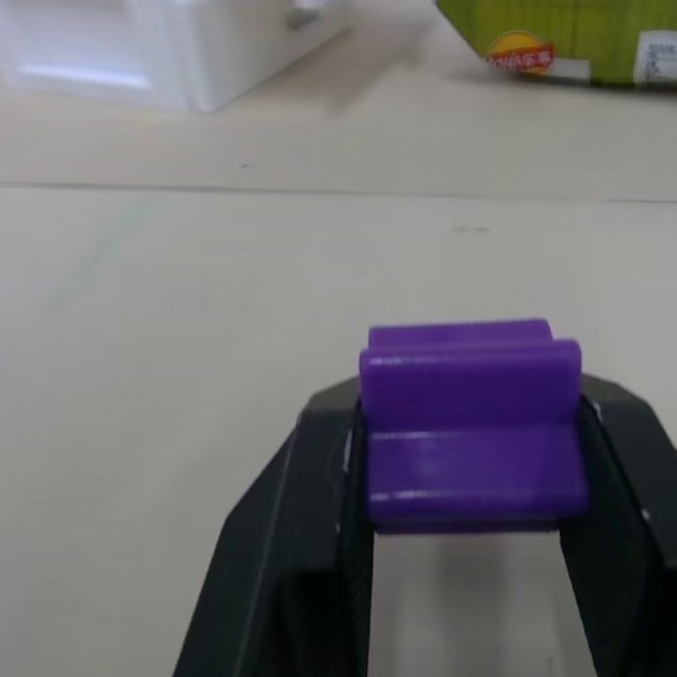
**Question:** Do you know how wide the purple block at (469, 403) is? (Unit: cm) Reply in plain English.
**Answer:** The span of the purple block at (469, 403) from edge to edge is 2.8 cm.

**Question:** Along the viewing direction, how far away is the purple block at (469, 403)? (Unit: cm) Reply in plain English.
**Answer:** From the viewpoint of this photo, the purple block at (469, 403) is 7.7 cm away.

